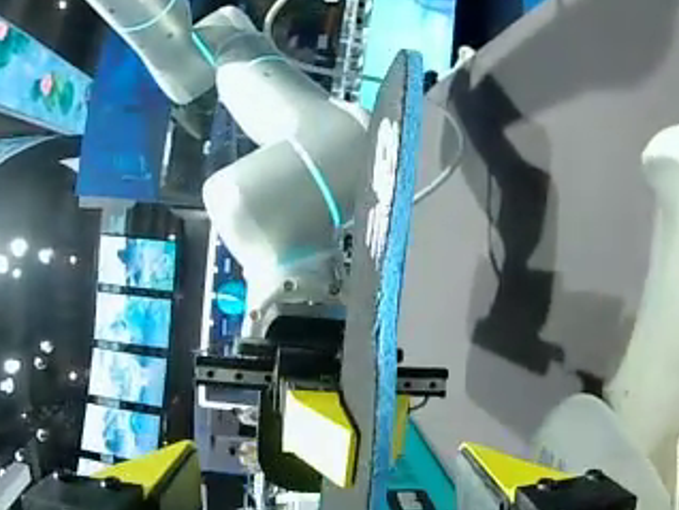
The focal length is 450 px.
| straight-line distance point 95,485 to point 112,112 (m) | 2.48 |
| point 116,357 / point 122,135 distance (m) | 4.80 |
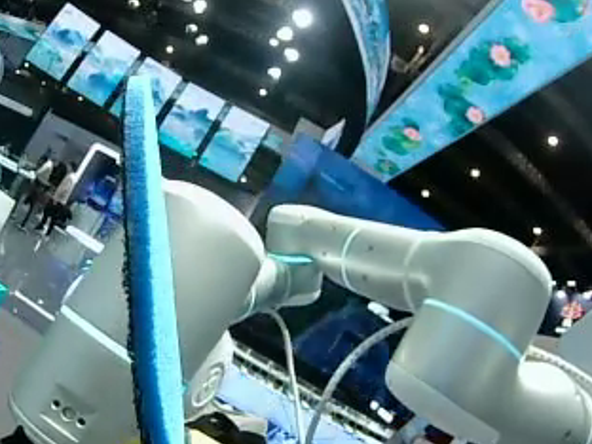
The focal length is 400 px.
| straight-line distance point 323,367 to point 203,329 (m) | 2.26 |
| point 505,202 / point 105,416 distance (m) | 6.89 |
